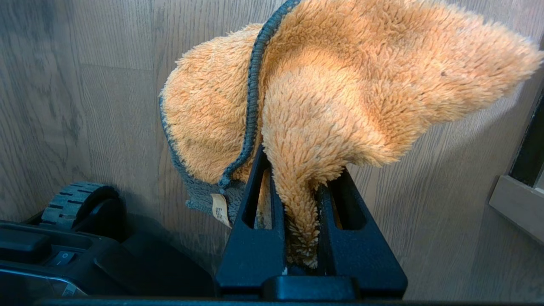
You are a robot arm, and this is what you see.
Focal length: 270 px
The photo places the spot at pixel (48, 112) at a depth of 48.3 cm.
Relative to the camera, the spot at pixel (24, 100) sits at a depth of 47.9 cm.
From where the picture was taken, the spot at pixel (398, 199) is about 48.1 cm away.
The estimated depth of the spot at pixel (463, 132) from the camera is 44.4 cm.
